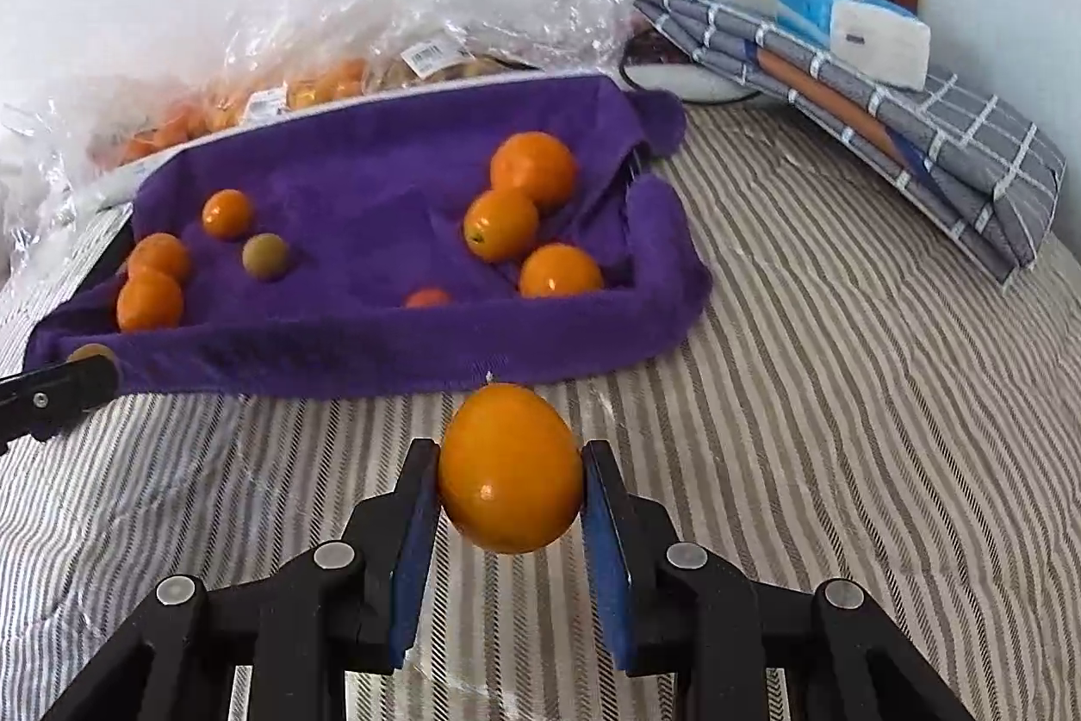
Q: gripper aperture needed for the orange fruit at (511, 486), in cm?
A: A gripper closing on the orange fruit at (511, 486) needs an opening of about 3 cm.
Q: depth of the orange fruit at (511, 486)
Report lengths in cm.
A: The estimated depth of the orange fruit at (511, 486) from the camera is 10 cm.
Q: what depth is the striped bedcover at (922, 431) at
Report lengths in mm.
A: From the viewpoint of this photo, the striped bedcover at (922, 431) is 155 mm away.
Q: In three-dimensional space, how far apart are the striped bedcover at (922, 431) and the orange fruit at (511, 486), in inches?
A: The segment joining the striped bedcover at (922, 431) and the orange fruit at (511, 486) has a length of 7 in.
